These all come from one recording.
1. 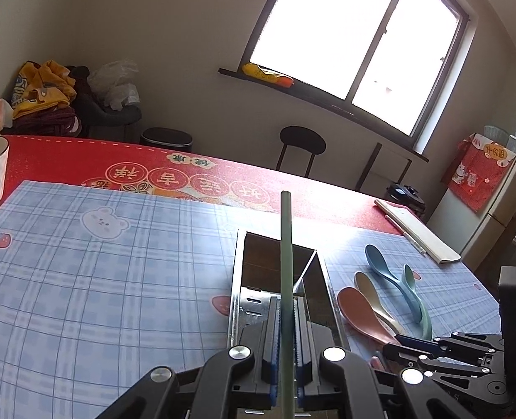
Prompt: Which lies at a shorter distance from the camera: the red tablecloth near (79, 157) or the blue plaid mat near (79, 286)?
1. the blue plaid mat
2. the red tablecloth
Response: 1. the blue plaid mat

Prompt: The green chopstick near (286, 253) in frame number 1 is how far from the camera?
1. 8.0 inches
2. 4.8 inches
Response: 2. 4.8 inches

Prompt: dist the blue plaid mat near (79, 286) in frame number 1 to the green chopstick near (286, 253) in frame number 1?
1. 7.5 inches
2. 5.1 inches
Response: 1. 7.5 inches

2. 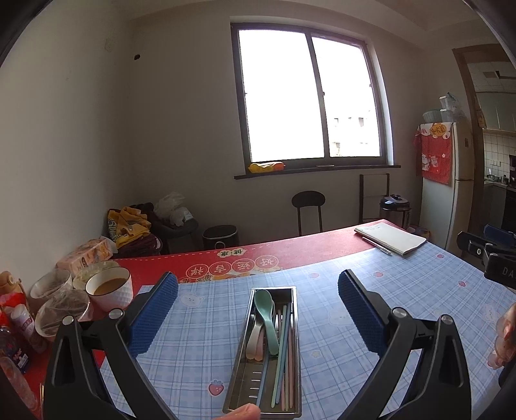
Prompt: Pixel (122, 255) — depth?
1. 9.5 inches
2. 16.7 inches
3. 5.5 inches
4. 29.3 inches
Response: 4. 29.3 inches

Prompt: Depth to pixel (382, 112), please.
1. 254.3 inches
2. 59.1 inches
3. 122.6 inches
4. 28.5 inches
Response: 2. 59.1 inches

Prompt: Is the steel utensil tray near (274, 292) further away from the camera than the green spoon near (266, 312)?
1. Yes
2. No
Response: 1. Yes

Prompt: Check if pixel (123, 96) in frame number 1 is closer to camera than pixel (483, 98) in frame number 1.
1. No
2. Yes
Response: 2. Yes

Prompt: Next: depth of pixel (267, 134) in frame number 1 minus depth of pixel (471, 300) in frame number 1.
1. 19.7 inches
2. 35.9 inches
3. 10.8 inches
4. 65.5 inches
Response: 2. 35.9 inches

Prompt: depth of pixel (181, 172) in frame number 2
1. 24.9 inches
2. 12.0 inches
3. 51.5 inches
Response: 3. 51.5 inches

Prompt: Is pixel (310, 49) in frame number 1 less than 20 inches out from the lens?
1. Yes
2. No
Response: 2. No

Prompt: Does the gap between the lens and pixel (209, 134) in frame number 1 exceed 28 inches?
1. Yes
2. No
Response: 1. Yes

